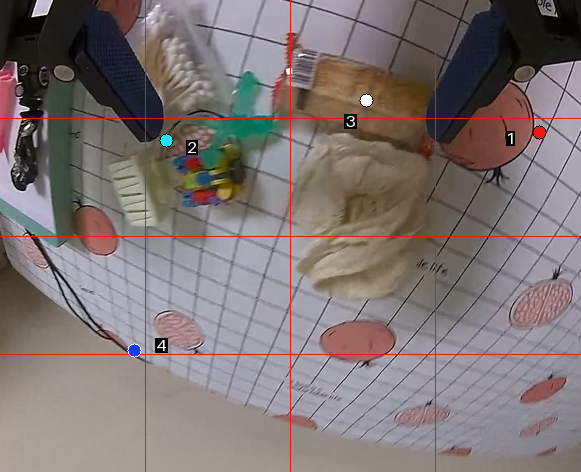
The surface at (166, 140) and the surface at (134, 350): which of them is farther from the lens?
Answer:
surface at (134, 350)
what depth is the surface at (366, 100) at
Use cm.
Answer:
15.5
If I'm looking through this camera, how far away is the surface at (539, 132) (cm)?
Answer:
15.4
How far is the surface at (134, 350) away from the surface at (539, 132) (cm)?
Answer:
52.3
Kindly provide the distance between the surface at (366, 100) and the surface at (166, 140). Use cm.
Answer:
15.1
